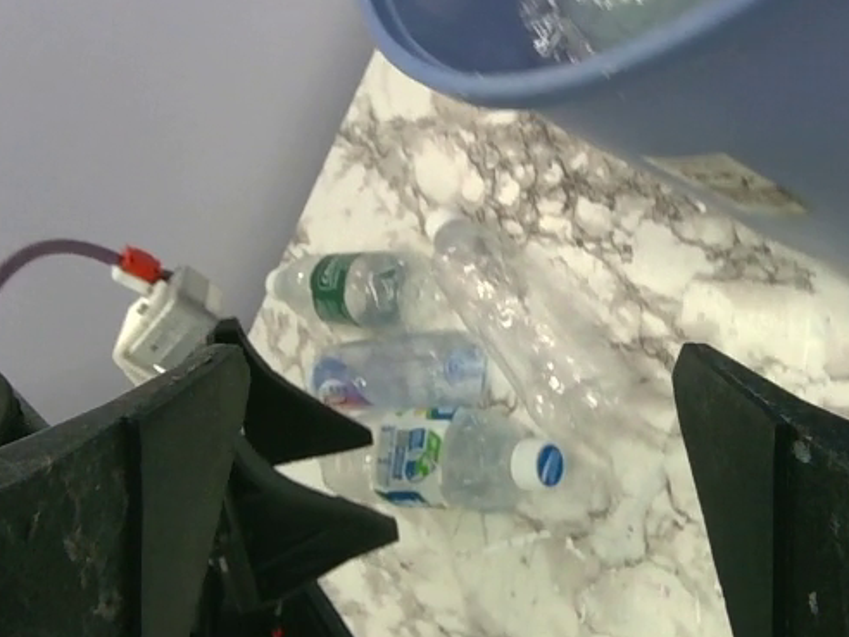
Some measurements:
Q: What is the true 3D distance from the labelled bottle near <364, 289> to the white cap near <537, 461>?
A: 21.5 cm
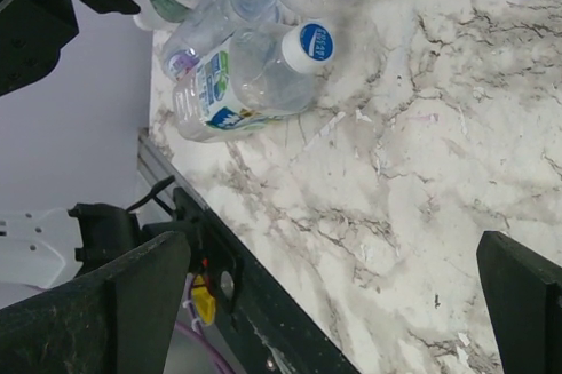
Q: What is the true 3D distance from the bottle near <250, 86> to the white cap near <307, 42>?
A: 5.5 cm
